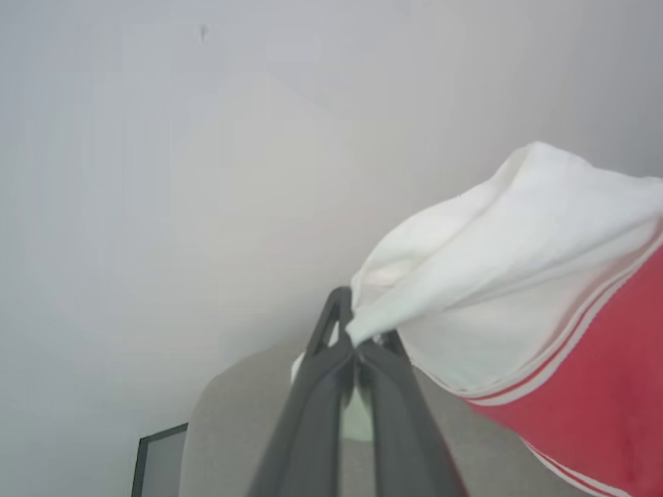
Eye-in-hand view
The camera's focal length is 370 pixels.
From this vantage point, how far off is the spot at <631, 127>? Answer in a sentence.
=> The camera is separated from the spot at <631, 127> by 0.425 m.
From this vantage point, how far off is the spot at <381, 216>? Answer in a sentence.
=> The camera is separated from the spot at <381, 216> by 0.500 m.
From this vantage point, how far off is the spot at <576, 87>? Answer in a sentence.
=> The camera is separated from the spot at <576, 87> by 0.380 m.
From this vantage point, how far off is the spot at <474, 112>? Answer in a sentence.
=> The camera is separated from the spot at <474, 112> by 0.392 m.
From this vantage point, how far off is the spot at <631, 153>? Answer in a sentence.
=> The camera is separated from the spot at <631, 153> by 0.454 m.
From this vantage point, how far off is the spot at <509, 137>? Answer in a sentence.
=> The camera is separated from the spot at <509, 137> by 0.421 m.
